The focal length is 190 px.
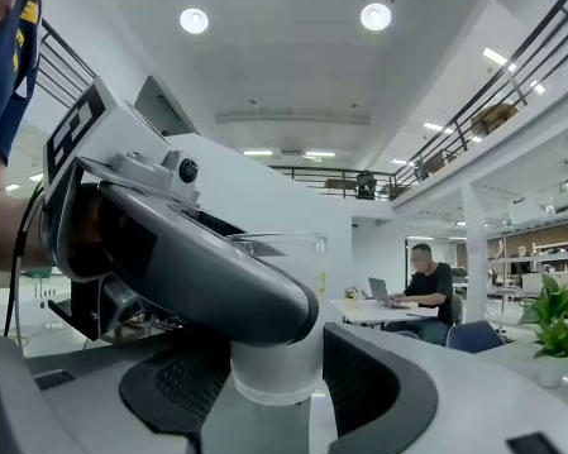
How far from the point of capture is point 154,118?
4528 millimetres

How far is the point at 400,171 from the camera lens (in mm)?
4714

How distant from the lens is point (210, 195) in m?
3.091

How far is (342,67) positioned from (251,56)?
2.410 m

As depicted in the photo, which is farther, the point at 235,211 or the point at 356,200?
the point at 356,200

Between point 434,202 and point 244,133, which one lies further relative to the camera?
point 244,133

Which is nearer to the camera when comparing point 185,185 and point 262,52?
point 185,185

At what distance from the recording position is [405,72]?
133.73 inches

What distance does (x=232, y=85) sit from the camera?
4.788 m

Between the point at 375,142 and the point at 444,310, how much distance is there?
6.171 metres

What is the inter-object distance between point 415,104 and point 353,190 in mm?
2730

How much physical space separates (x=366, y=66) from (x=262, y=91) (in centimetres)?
304.8

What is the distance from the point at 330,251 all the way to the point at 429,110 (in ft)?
16.981

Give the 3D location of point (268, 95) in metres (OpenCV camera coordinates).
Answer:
(-0.438, -4.092, 5.231)

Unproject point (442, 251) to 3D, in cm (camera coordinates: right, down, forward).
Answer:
(588.5, 87.1, 594.7)

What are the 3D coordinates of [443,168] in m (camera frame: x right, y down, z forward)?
(2.819, -1.029, 2.756)

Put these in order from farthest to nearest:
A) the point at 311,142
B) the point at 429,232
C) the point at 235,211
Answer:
the point at 311,142
the point at 429,232
the point at 235,211

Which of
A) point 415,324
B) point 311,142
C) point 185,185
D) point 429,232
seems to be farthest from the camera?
point 311,142

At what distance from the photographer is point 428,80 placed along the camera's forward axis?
287.8 cm

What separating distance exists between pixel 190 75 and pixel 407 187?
6.406 m

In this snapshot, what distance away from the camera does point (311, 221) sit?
3240mm

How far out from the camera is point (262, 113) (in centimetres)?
593.7

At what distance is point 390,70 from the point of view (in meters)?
3.867
